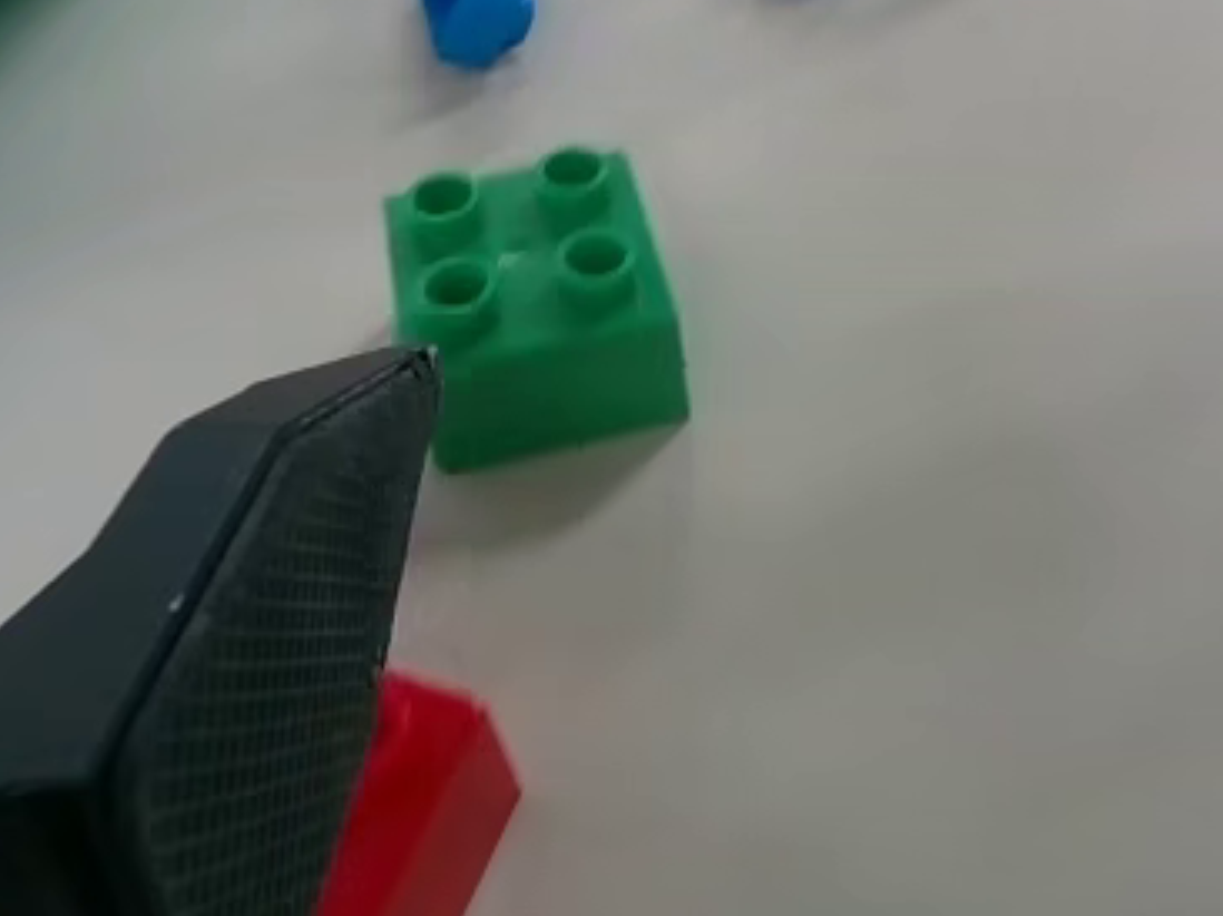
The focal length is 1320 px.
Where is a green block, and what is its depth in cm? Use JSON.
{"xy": [529, 272], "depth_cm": 16.5}
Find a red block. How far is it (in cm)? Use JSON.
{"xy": [439, 790], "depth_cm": 11.8}
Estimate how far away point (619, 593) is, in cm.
15.4
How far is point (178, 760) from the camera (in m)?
0.06
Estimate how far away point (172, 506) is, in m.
0.07
